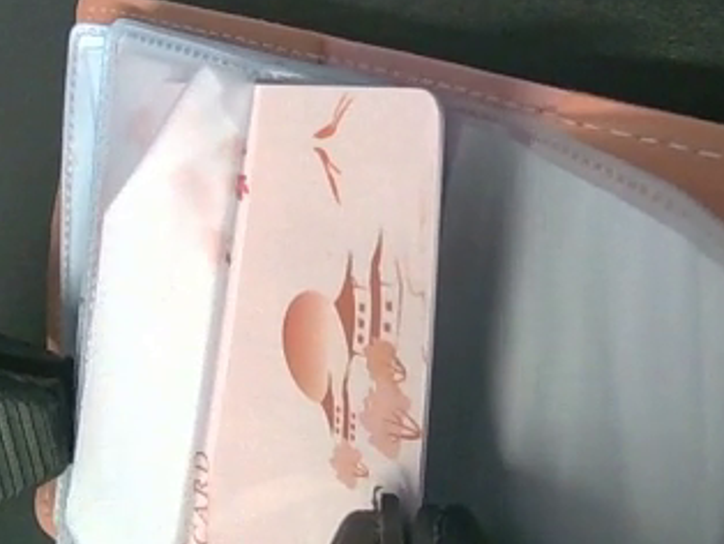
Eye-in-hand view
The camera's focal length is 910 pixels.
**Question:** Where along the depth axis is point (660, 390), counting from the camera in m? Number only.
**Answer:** 0.086

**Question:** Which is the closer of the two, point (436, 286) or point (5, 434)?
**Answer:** point (436, 286)

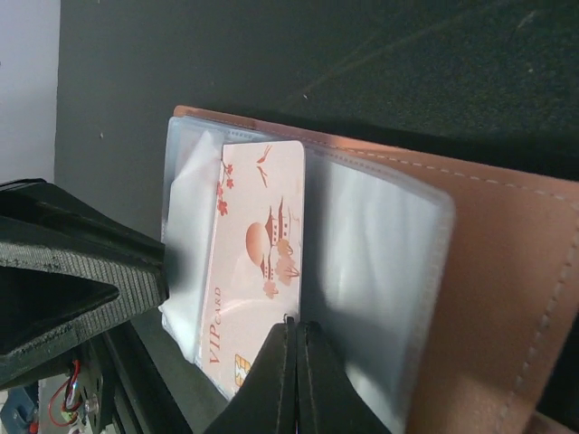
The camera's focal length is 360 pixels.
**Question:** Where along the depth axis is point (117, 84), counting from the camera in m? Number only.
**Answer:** 0.259

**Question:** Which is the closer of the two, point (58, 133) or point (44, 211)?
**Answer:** point (44, 211)

